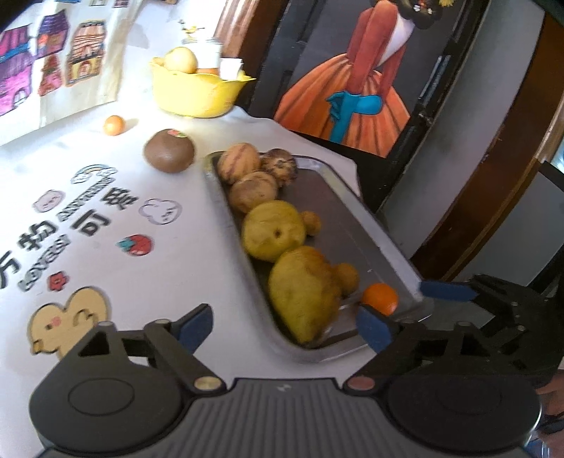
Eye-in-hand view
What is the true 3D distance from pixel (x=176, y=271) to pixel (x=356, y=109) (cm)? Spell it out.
ninety-four centimetres
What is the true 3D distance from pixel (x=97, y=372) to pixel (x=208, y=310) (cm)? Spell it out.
eight centimetres
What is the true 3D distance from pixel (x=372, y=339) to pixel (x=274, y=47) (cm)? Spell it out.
eighty-two centimetres
